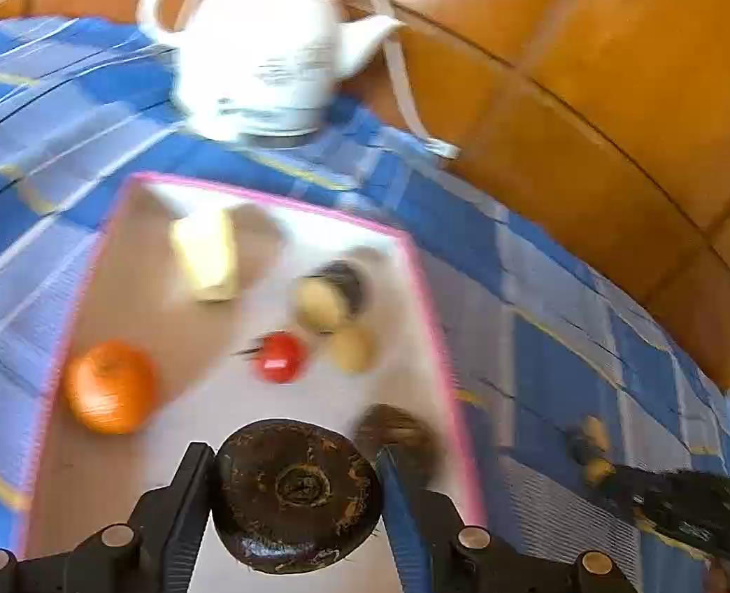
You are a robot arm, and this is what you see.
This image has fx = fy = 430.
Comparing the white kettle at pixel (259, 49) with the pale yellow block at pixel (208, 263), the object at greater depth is the white kettle.
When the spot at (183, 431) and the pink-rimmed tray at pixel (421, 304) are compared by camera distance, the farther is the pink-rimmed tray at pixel (421, 304).
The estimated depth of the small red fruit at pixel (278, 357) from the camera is 0.20 metres.
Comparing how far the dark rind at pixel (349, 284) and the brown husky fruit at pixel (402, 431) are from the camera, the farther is the dark rind.
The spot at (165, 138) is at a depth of 0.32 metres.
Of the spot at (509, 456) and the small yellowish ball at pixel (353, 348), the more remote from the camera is the spot at (509, 456).
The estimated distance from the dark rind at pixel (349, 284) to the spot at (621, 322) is 0.46 metres.
